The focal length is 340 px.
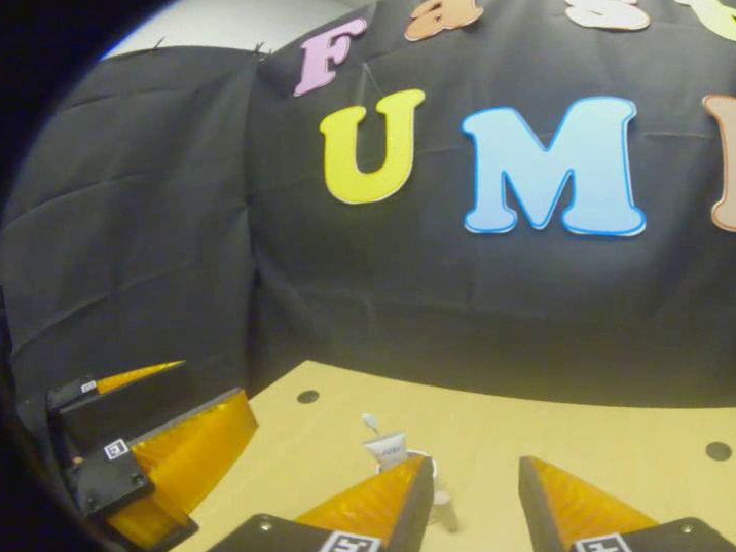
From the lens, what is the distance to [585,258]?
20.42 inches

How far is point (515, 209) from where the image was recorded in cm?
59.2

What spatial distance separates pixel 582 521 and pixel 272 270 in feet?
3.50

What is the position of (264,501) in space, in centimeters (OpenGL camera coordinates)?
(-23.7, -43.1, -45.2)

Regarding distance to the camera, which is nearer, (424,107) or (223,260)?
(424,107)

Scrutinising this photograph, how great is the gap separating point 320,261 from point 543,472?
0.87 meters

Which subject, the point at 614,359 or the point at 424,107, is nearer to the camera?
the point at 614,359

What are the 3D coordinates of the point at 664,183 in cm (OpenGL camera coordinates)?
(49.9, 21.7, -39.3)

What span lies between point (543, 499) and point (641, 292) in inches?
23.01

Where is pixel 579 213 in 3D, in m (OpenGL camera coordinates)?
(0.375, 0.144, -0.508)

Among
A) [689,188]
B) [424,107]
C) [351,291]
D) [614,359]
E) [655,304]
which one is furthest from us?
[351,291]

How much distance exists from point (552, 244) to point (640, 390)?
417 millimetres

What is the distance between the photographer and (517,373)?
2.147ft

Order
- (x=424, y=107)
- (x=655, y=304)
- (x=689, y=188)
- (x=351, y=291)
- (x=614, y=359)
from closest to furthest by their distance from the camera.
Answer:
(x=689, y=188), (x=655, y=304), (x=614, y=359), (x=424, y=107), (x=351, y=291)

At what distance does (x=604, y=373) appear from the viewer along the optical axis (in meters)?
0.53

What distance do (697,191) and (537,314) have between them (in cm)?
44.0

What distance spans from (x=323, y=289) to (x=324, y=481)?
22.92 inches

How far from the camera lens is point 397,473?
0.380ft

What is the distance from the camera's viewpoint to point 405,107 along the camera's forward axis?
0.69 meters

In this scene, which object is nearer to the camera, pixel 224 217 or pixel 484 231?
pixel 484 231

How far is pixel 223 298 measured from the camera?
3.276 ft

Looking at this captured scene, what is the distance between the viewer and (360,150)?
2.588 feet

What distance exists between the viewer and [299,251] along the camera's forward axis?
970 mm
